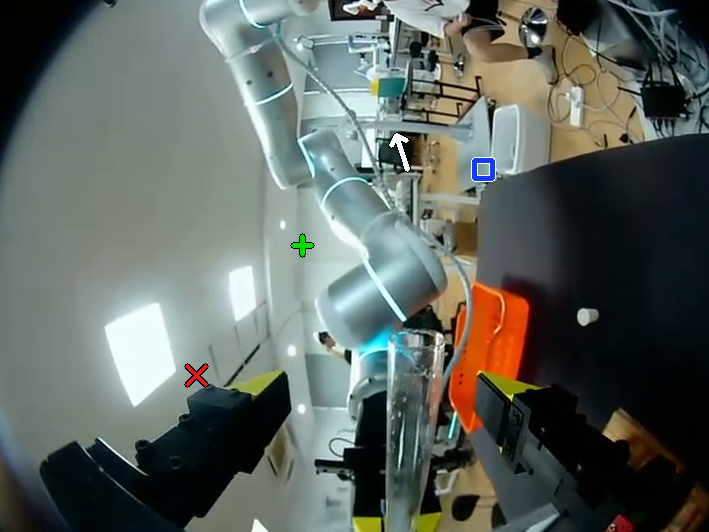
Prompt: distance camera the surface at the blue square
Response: 179 centimetres.

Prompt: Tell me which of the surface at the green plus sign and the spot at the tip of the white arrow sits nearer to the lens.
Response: The spot at the tip of the white arrow.

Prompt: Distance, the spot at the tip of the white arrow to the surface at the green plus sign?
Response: 288 centimetres.

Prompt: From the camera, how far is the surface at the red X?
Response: 191 centimetres.

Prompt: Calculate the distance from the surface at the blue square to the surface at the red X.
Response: 311 centimetres.

